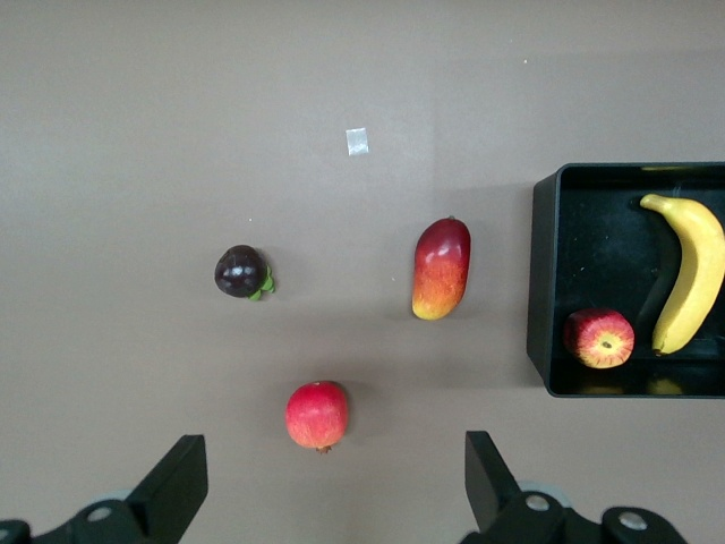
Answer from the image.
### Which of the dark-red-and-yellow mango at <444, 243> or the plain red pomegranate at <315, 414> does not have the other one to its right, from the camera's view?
the dark-red-and-yellow mango

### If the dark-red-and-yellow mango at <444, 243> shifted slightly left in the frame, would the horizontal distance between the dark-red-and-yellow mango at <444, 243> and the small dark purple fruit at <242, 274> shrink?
yes

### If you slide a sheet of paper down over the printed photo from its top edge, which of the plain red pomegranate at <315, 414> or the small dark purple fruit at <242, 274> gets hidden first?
the small dark purple fruit

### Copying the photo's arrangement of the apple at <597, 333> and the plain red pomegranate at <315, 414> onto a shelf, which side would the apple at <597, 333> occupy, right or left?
right

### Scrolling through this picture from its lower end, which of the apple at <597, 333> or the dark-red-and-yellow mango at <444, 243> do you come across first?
the apple

